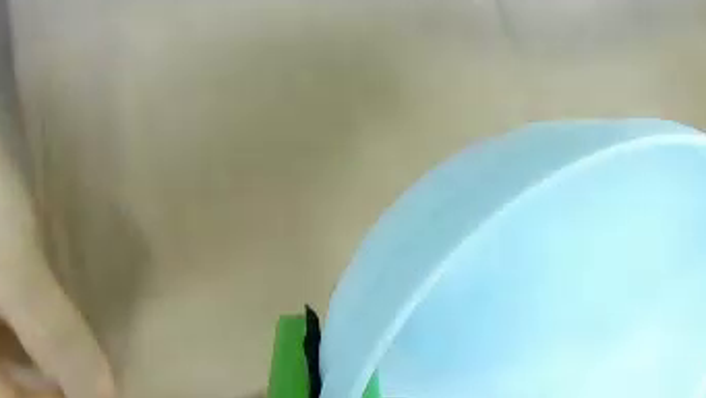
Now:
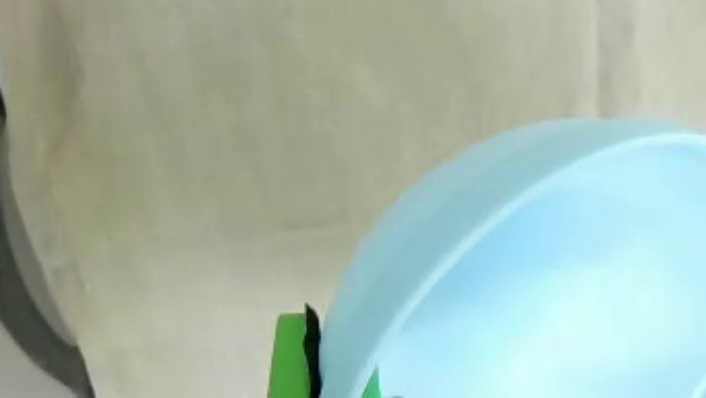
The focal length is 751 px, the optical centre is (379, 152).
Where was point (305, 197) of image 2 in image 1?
[265, 176]
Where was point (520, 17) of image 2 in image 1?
[407, 47]
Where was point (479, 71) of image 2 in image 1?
[381, 85]
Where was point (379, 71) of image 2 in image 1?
[311, 86]
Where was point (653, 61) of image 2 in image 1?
[513, 74]
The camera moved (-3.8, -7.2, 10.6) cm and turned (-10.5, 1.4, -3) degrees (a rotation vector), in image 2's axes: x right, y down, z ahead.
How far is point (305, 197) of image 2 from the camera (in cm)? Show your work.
Match in image 1: (265, 176)
Lens distortion: small
Corrected for the turn = (265, 176) rotated by (10.5, -1.4, 3) degrees = (247, 31)
Parallax in y = 31 - 197 = -166 px
Pixels from centre = 31 - 152 = -121 px
Depth = (focal length * move down - pixels from centre * move ahead) / parallax = (751 * (-7.2) - (-121) * 10.6) / (-166) = (-5407.2 - (-1282.6)) / (-166) = -4124.6 / (-166) = 24.8 cm
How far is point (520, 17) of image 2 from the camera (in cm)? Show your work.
Match in image 1: (407, 47)
Lens distortion: small
Corrected for the turn = (407, 47) rotated by (10.5, -1.4, 3) degrees = (399, -97)
Parallax in x = 399 - 520 = -121 px
Pixels from centre = 399 - 379 = 20 px
Depth = (focal length * move right - pixels from centre * move ahead) / parallax = (751 * (-3.8) - 20 * 10.6) / (-121) = (-2853.8 - 212) / (-121) = -3065.8 / (-121) = 25.3 cm
